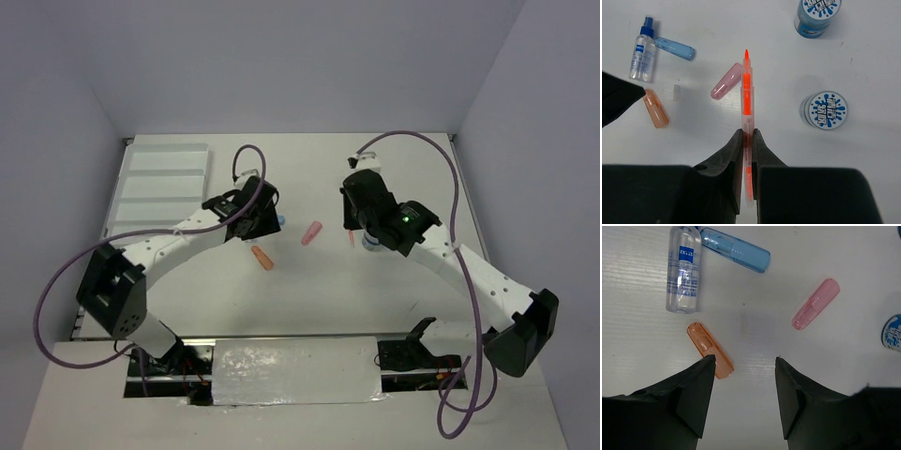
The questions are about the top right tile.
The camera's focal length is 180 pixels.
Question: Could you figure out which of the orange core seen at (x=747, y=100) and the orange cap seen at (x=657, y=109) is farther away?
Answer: Farther: the orange cap

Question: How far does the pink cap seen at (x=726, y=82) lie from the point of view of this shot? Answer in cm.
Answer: It's roughly 35.3 cm from the lens.

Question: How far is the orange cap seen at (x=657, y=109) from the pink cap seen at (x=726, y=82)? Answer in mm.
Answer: Around 151 mm, point to point.

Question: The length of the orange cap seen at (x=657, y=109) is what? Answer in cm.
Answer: Best guess, 8.5 cm.

